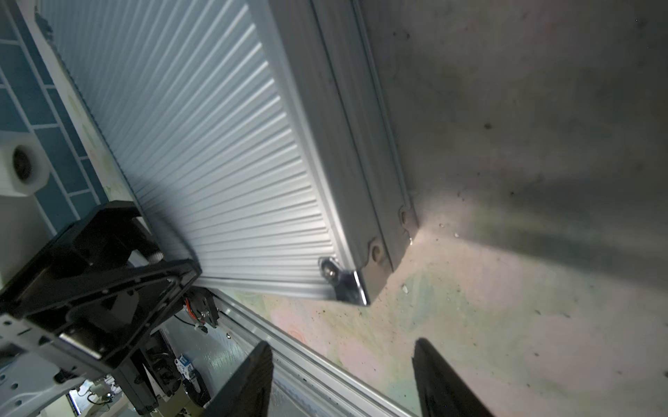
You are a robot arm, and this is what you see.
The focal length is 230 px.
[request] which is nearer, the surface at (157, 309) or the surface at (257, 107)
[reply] the surface at (257, 107)
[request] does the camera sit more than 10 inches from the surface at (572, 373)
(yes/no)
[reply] no
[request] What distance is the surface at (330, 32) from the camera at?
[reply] 3.4 inches
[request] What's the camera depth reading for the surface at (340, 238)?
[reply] 3.5 inches
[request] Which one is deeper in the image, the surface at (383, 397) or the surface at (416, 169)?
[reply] the surface at (383, 397)
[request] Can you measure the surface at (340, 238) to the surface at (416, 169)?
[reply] 2.4 inches
